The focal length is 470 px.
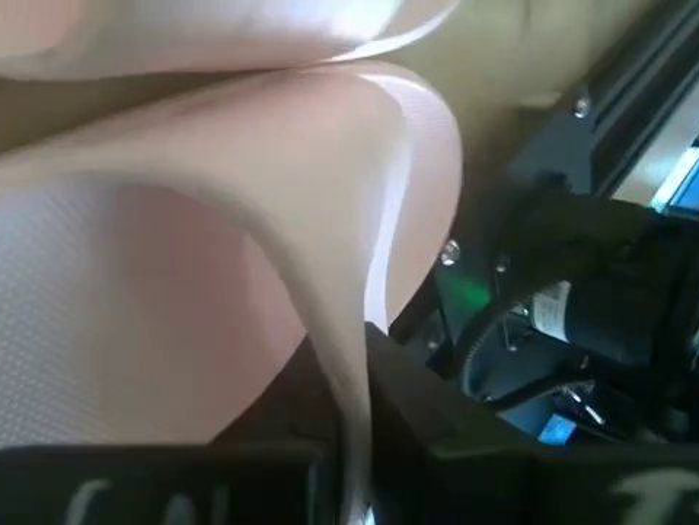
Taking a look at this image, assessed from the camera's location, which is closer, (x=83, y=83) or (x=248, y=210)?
(x=248, y=210)

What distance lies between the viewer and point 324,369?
0.075 metres

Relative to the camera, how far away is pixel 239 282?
13.7 centimetres

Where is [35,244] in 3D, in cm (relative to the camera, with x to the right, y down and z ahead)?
(-7.0, -0.4, 10.0)

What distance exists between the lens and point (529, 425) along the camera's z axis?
28.0 centimetres

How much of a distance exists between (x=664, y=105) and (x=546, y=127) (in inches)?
6.68

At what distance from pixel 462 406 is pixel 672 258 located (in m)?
0.142

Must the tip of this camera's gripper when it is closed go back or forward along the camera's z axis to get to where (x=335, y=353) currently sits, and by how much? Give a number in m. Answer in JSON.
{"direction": "back", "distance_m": 0.031}

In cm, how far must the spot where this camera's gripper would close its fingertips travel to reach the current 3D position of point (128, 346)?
6.3

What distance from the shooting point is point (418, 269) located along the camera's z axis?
0.192 metres

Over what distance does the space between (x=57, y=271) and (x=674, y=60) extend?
38.7cm

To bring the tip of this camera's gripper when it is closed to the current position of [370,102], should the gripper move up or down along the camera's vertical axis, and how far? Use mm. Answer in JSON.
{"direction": "up", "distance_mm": 67}

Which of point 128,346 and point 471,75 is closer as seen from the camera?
point 128,346

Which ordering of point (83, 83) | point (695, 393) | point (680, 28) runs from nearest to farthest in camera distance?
point (83, 83) → point (695, 393) → point (680, 28)

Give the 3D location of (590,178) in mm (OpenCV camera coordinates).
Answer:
(93, -33, 194)

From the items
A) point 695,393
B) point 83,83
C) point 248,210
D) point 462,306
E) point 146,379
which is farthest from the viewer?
point 462,306

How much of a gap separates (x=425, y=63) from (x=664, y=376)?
0.495ft

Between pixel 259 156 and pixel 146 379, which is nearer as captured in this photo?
pixel 259 156

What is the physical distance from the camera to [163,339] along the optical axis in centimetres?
13.1

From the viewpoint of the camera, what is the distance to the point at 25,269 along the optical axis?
0.100 metres

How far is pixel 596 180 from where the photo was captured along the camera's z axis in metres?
0.191

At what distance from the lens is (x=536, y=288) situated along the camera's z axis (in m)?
0.210

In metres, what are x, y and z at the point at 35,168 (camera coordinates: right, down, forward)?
(-0.067, -0.020, 0.095)

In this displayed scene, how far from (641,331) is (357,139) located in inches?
5.34

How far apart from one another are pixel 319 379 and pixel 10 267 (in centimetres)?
7.7

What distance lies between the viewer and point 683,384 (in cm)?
18.3

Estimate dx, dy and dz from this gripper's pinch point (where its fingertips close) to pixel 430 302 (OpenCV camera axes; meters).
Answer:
(0.034, -0.002, 0.097)
